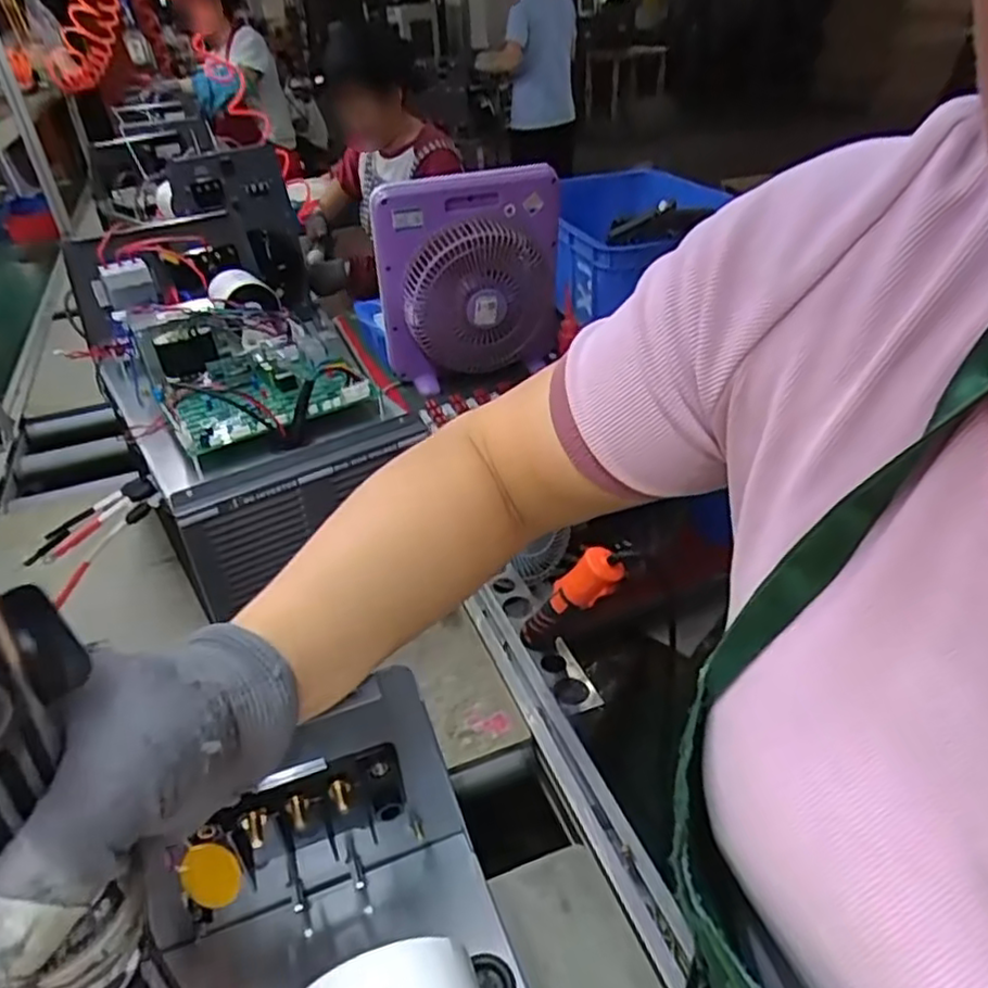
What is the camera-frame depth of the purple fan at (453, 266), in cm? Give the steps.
Edge pixels: (436, 177), (436, 394)
Real size across the line of sight ≈ 37.9 cm
Size in pixels = 394 - 177 = 217 px
Focal length ≈ 720 px
Depth = focal length × real size / size in pixels = 720 × 37.9 / 217 = 125.8 cm
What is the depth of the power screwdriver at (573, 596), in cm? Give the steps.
Edge pixels: (615, 552), (526, 646)
Real size across the line of sight ≈ 14.4 cm
Size in pixels = √((615 - 526)² + (646 - 552)²) = 129 px
Depth = focal length × real size / size in pixels = 720 × 14.4 / 129 = 80.4 cm
